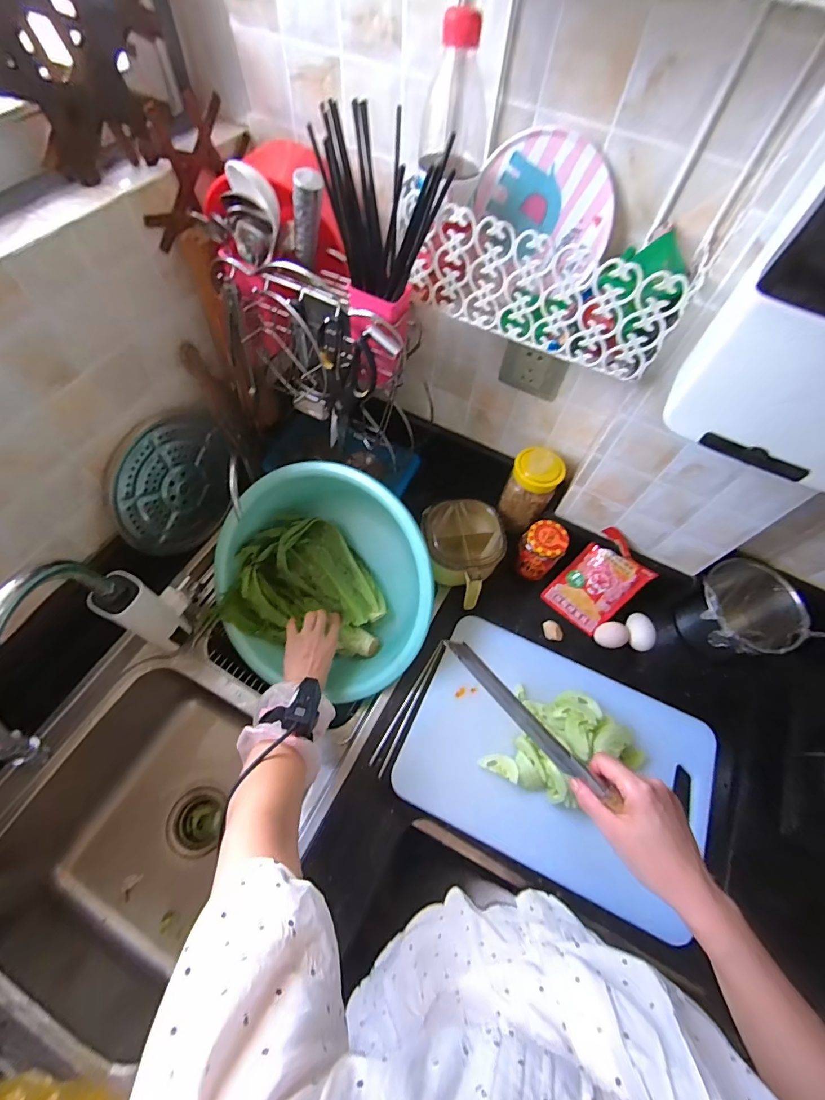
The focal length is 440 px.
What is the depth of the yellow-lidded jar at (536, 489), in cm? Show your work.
Endpoints: (557, 453), (507, 530)
Actual size ≈ 15.8 cm
Apparent size = √((557 − 507)² + (530 − 453)²) = 92 px
Distance = focal length × actual size ÷ apparent size = 440 × 15.8 ÷ 92 = 75.6 cm
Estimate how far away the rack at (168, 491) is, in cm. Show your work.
Endpoints: (174, 410), (173, 555)
Actual size ≈ 23.3 cm
Apparent size = √((174 − 173)² + (555 − 410)²) = 145 px
Distance = focal length × actual size ÷ apparent size = 440 × 23.3 ÷ 145 = 70.7 cm
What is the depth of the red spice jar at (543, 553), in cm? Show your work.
Endpoints: (562, 525), (518, 574)
Actual size ≈ 11.4 cm
Apparent size = √((562 − 518)² + (574 − 525)²) = 66 px
Distance = focal length × actual size ÷ apparent size = 440 × 11.4 ÷ 66 = 76.0 cm
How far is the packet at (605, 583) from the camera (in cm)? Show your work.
Endpoints: (547, 605), (622, 535)
Actual size ≈ 17.7 cm
Apparent size = √((622 − 547)² + (605 − 535)²) = 103 px
Distance = focal length × actual size ÷ apparent size = 440 × 17.7 ÷ 103 = 75.6 cm
